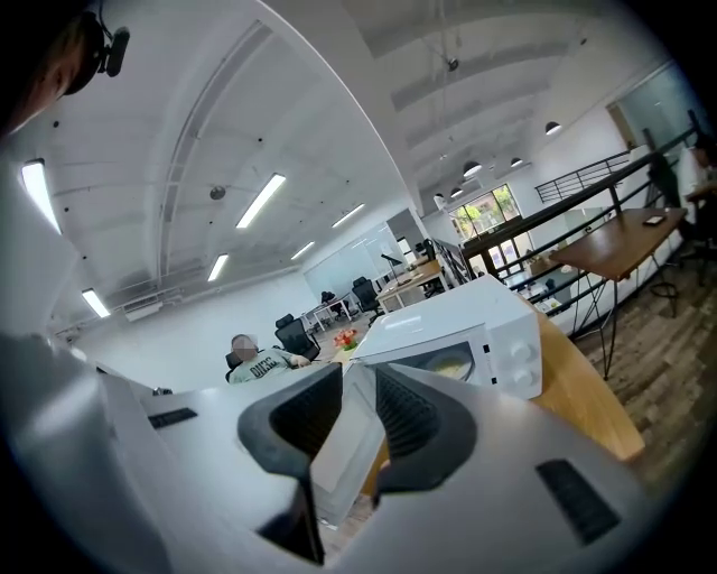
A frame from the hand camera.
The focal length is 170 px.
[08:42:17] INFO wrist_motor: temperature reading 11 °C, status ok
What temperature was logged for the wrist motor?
11 °C

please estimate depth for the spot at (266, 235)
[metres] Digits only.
4.37

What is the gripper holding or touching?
It isn't clearly holding anything, though the open microwave door is right by its fingers and may be touching them.

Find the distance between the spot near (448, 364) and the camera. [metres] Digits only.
0.48

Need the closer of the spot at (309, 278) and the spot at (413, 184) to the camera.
spot at (413, 184)

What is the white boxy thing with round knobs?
A microwave oven

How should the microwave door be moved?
Grip it by its edge and swing it gently along its hinge, without forcing it.

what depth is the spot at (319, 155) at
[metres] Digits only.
2.70

